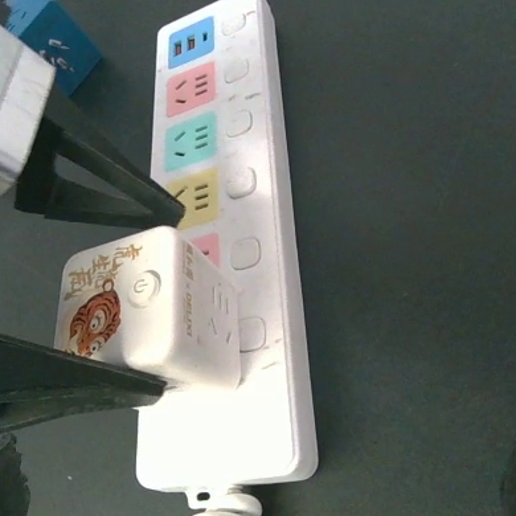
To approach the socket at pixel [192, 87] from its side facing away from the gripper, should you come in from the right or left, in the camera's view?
Left

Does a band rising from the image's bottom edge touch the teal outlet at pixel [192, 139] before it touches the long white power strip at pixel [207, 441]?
No

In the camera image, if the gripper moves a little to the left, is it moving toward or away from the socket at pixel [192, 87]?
Toward

